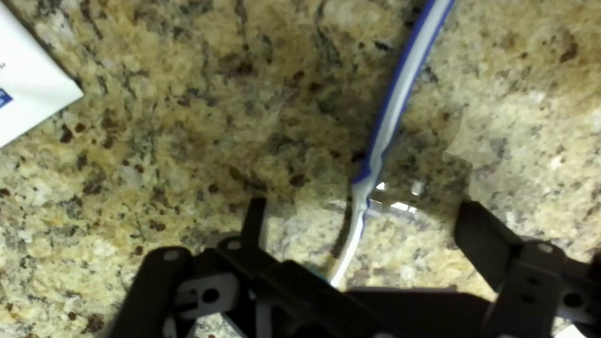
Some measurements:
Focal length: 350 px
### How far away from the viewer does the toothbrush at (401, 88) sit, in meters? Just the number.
0.137

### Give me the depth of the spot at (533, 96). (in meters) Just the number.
0.145

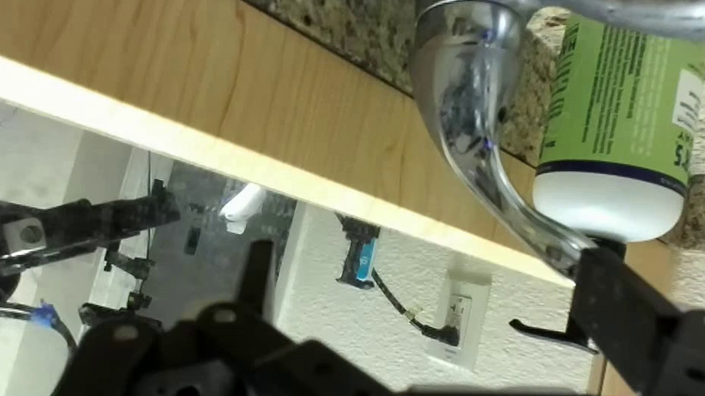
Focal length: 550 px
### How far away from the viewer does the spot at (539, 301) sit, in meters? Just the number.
0.669

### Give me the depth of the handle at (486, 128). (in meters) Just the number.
0.213

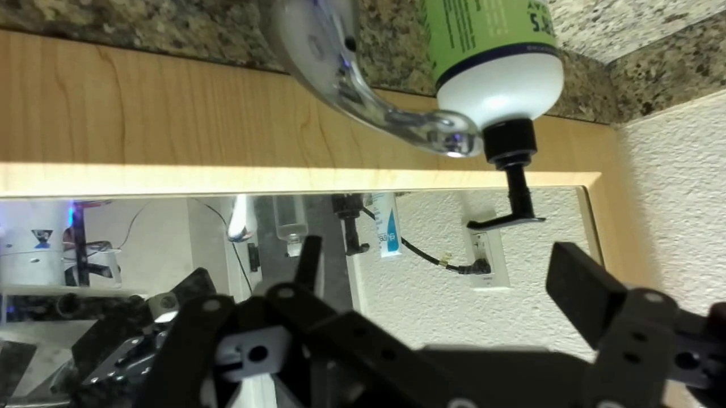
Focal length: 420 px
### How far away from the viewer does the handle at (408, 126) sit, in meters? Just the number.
0.153

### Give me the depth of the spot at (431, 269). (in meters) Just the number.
0.775

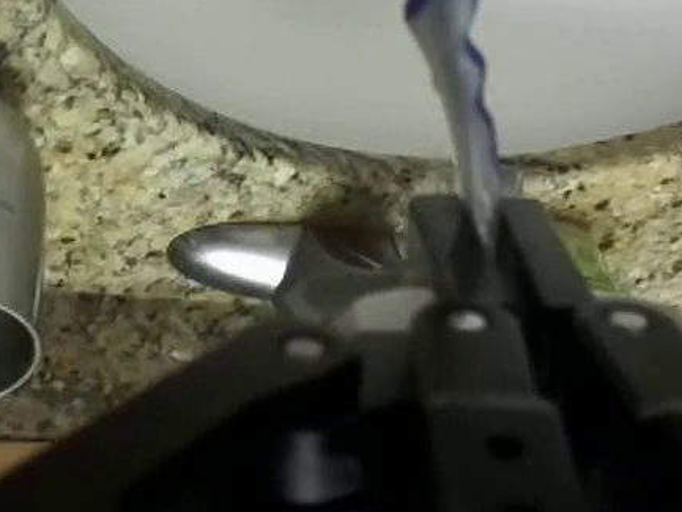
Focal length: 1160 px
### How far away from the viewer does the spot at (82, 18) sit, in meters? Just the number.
0.440

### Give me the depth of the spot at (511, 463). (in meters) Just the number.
0.099

